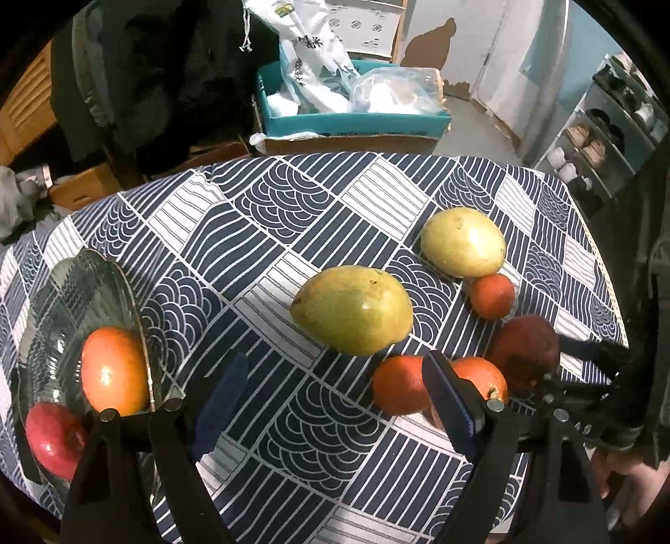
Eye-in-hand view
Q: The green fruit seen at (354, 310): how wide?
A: 7.6cm.
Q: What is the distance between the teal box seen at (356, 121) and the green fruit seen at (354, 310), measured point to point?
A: 35.2cm.
